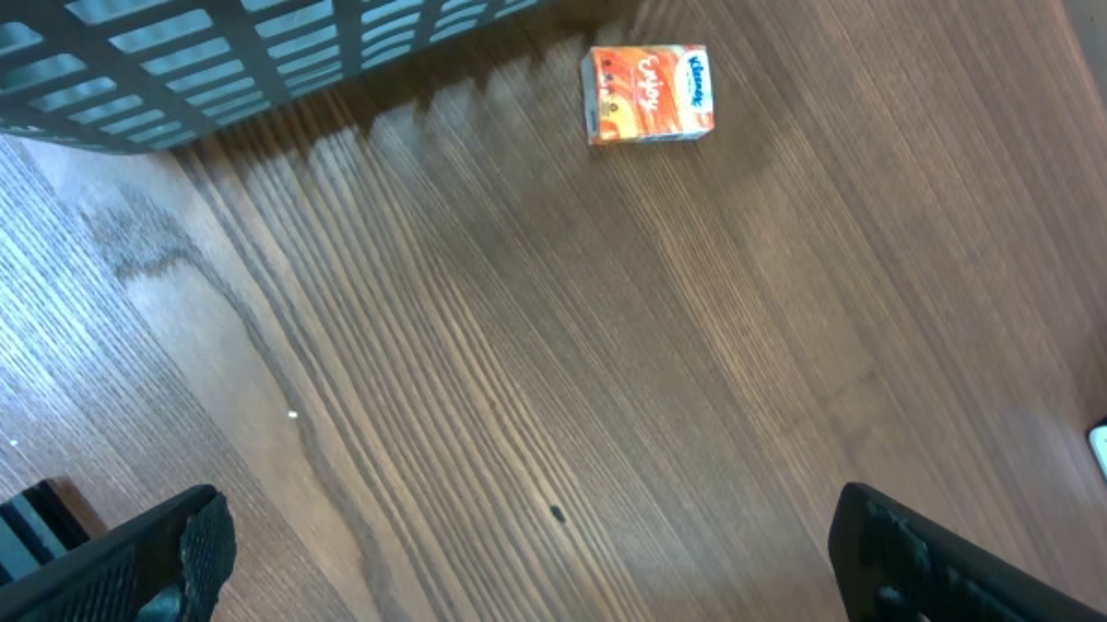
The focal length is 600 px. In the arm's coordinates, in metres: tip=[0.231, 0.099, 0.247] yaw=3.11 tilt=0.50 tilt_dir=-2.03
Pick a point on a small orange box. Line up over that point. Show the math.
Small orange box: at (648, 82)
Where the gripper would land: (430, 362)
Error right in the picture ~ 0.121 m
Error up in the picture ~ 0.163 m
Picture right, in the arm's axes = (cos(yaw), sin(yaw)) = (cos(3.11), sin(3.11)) = (-1.000, 0.032)
Picture up, in the arm's axes = (-sin(yaw), cos(yaw)) = (-0.032, -1.000)
Move = error right * picture right + error up * picture up = 0.121 * (-1.000, 0.032) + 0.163 * (-0.032, -1.000) = (-0.126, -0.159) m
New position = tip + move = (0.231, 0.099) + (-0.126, -0.159) = (0.105, -0.060) m
Length of the move = sqrt((-0.126)**2 + (-0.159)**2) = 0.203 m
Lined up already (within 0.02 m)? 0.203 >= 0.02, so no
